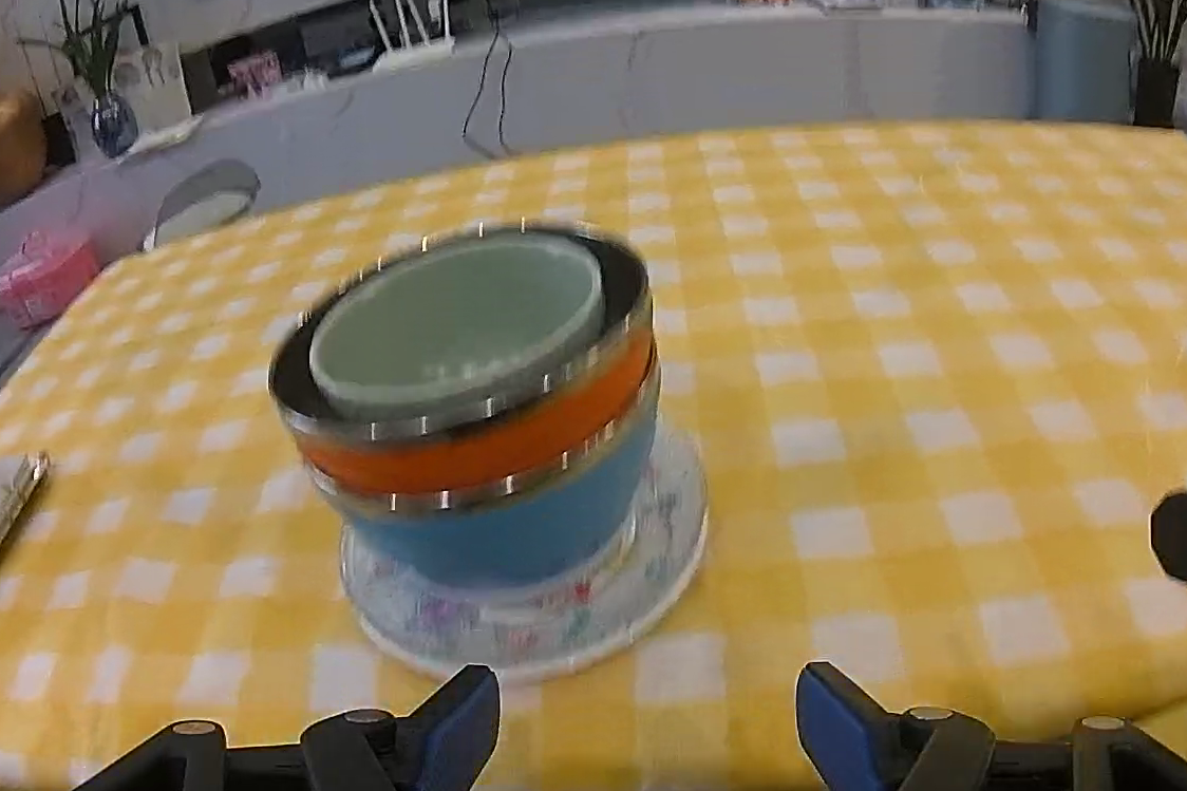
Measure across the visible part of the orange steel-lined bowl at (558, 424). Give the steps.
Physical size: about 9.0 cm
Edge pixels: (329, 477), (642, 382)
Size in pixels = sqrt((642 - 329)^2 + (477 - 382)^2) = 327 px
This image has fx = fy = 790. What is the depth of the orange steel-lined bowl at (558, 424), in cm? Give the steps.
Distance from the camera = focal length * physical size / size in pixels = 790 * 9.0 / 327 = 21.7 cm
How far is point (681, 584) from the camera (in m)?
0.247
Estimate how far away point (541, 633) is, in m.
0.237
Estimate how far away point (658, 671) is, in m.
0.234
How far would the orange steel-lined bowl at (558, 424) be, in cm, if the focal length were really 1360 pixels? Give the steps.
Distance from the camera = focal length * physical size / size in pixels = 1360 * 9.0 / 327 = 37.4 cm
